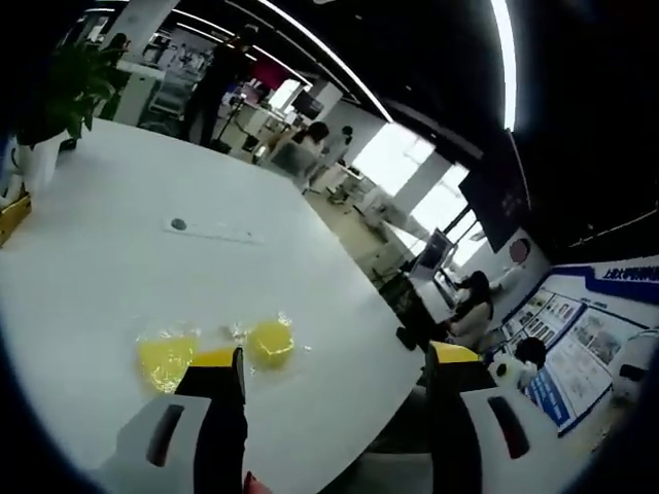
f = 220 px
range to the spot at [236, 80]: 1.7 meters
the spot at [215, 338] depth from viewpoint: 0.3 meters
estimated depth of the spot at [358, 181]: 4.9 meters
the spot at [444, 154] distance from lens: 4.5 meters
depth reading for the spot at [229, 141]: 3.6 meters
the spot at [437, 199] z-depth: 4.5 meters
